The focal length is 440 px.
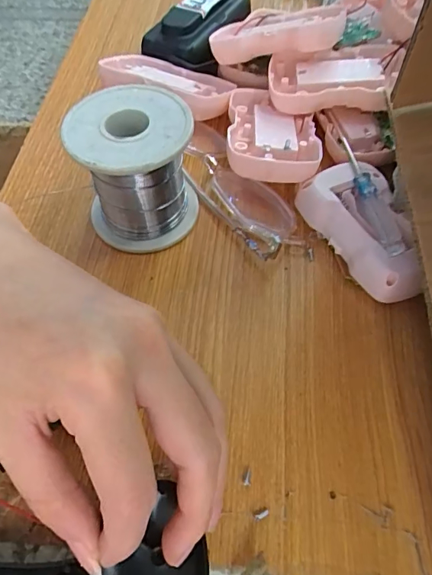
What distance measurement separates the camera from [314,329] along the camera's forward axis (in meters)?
0.226

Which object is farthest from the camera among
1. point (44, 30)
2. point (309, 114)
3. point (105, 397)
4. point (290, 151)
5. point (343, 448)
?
point (44, 30)

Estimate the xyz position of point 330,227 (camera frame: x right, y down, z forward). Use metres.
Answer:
(0.064, -0.033, 0.245)

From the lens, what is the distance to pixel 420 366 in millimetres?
216

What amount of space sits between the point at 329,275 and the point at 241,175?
2.99 inches

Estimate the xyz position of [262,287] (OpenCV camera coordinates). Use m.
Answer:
(0.025, 0.000, 0.240)

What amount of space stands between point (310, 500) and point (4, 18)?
2014mm

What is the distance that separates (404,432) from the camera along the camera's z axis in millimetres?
198

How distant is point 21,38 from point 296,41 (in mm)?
1717

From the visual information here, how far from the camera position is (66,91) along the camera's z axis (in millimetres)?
326

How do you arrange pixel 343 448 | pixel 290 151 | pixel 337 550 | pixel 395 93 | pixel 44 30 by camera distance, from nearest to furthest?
pixel 337 550 → pixel 343 448 → pixel 395 93 → pixel 290 151 → pixel 44 30

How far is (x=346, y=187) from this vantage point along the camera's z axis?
25.2 cm

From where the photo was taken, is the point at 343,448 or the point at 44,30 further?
the point at 44,30

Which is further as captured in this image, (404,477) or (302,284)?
(302,284)

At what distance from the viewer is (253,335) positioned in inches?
8.81

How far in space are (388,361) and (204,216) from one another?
13.1 cm

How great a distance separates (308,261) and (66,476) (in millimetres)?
163

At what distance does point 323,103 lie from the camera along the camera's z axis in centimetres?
27.3

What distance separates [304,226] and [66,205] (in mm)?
145

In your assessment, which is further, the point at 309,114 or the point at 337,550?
the point at 309,114

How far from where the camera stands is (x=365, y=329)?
0.225m

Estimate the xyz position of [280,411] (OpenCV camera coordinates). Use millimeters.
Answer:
(30, 57, 203)

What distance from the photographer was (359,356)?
216mm
